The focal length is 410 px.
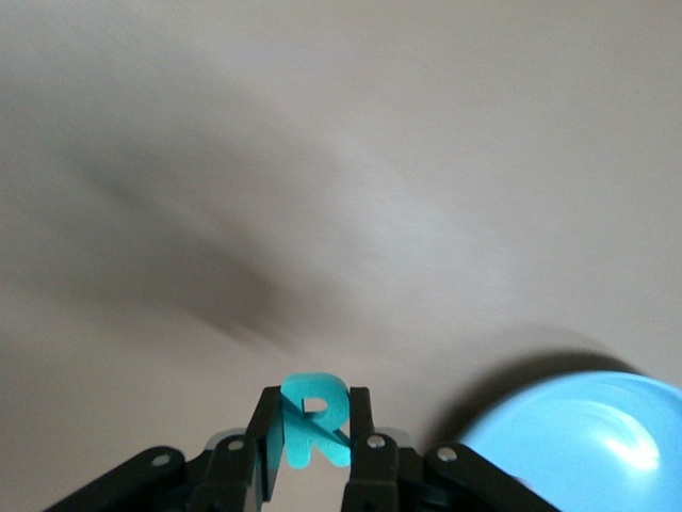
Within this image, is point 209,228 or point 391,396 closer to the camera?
point 209,228

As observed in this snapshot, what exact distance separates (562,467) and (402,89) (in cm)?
25.9

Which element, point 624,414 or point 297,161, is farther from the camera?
point 624,414

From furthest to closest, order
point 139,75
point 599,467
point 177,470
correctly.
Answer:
point 599,467 → point 139,75 → point 177,470

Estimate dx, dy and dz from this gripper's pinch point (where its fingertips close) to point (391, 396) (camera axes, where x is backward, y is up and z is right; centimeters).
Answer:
(-9.0, -2.6, 4.1)

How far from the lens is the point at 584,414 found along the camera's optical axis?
0.262m

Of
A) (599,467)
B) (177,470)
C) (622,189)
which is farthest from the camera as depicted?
(599,467)

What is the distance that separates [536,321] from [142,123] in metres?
0.254

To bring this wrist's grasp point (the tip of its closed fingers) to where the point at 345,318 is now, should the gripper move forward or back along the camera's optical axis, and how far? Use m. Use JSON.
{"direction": "forward", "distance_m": 0.080}

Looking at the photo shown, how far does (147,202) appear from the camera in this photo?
22.2cm

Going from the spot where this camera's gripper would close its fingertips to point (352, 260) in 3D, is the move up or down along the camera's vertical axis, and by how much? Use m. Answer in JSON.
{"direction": "up", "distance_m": 0.058}

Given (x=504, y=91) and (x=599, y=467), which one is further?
(x=599, y=467)

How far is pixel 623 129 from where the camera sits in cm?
24.0

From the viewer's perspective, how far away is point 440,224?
24.0 cm

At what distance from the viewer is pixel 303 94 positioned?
221 mm

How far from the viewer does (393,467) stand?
0.106 m

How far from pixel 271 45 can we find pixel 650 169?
0.232 meters

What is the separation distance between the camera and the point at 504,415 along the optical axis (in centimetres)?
24.9

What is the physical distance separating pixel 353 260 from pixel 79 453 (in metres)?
0.198

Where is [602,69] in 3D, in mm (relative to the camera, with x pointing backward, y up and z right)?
(-233, 107, 148)

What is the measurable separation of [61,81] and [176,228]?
0.304ft

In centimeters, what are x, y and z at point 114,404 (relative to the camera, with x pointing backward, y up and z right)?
(-23.9, -8.6, -13.4)

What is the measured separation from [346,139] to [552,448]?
0.770 feet

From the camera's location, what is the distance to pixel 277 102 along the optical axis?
0.220m

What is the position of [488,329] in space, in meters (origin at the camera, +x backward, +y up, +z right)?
(-0.252, -0.044, 0.089)

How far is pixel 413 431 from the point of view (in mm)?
259

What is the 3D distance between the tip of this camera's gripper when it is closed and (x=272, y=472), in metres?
0.036
